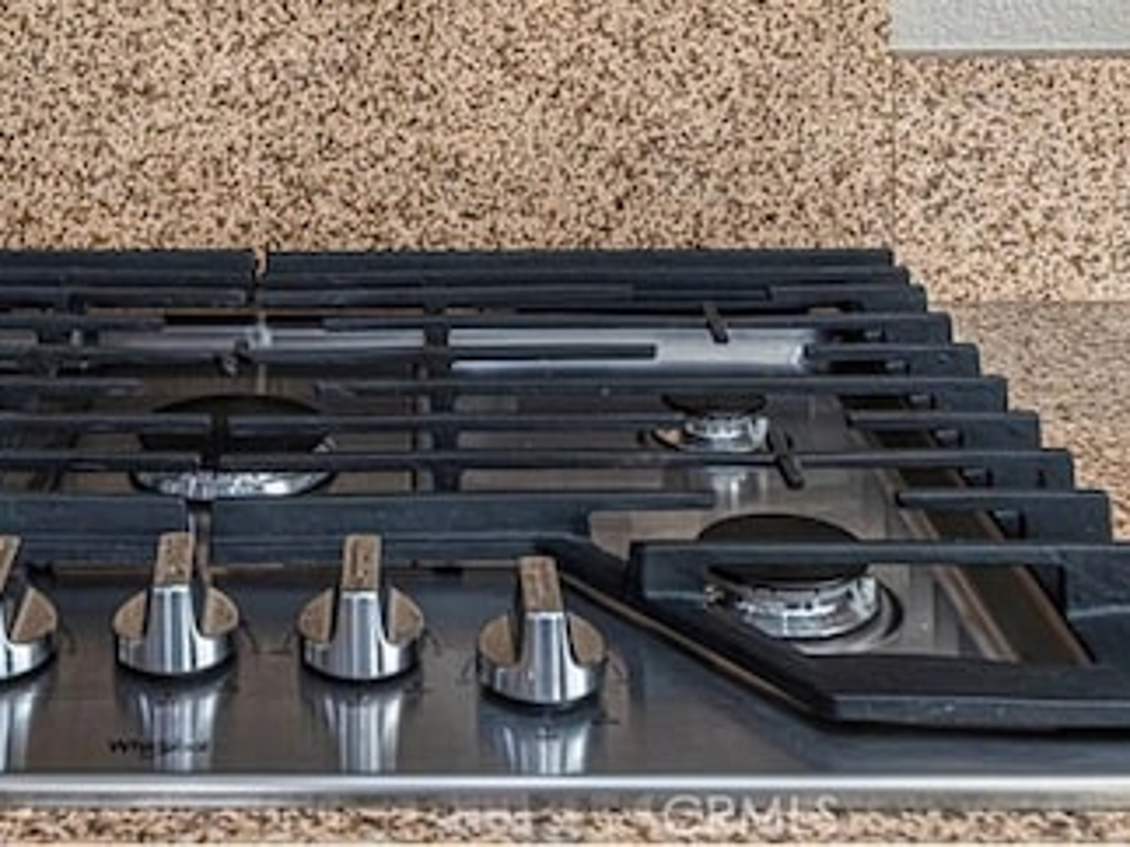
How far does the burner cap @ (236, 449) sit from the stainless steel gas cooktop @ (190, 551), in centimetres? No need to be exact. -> Around 18 cm.
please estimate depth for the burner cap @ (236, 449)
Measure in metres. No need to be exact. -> About 1.52 m.
